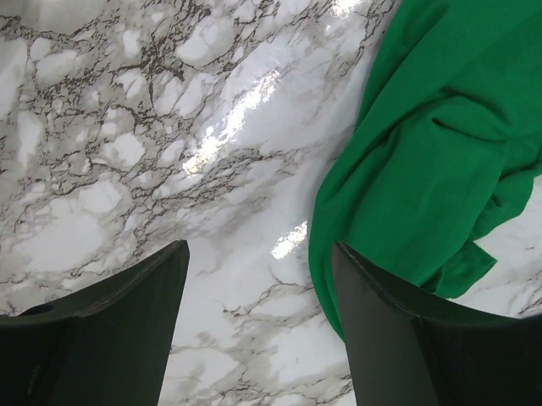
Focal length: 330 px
The picture puts point (132, 22) at a depth of 20.3 cm.
From the viewpoint of this photo, point (308, 370) is 28.6 cm away.
Seen from the camera, of point (202, 244) and point (456, 310) the further one is point (202, 244).
Depth comparison of point (528, 127) and point (89, 99): the farther is point (89, 99).
